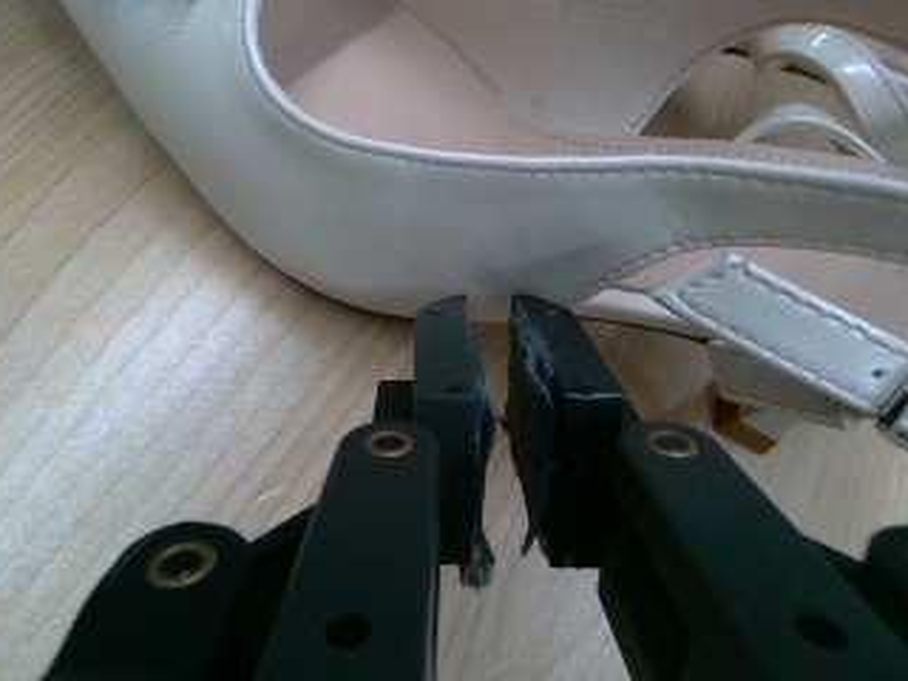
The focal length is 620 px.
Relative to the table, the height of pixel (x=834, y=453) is 0.0 cm.
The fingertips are 2.4 cm off the table.
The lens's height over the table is 12.0 cm.
